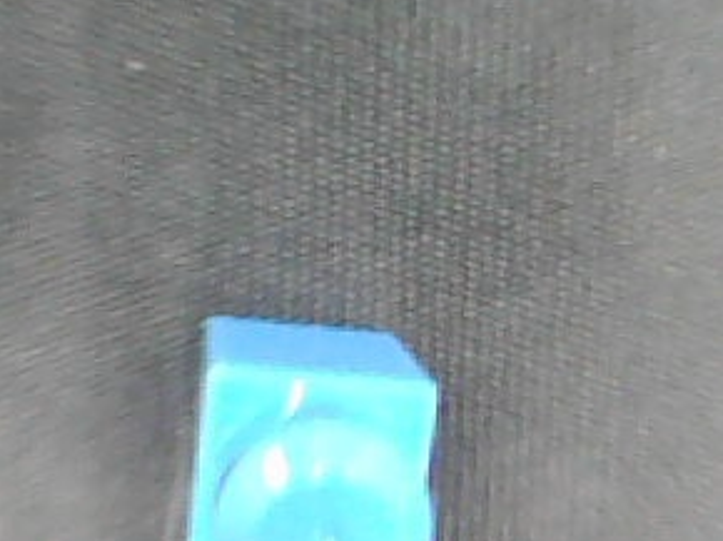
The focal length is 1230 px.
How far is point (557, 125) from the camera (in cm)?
18.2
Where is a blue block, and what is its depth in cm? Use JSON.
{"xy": [315, 440], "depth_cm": 15.3}
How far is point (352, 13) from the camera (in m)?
0.18
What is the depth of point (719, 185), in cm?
18.3
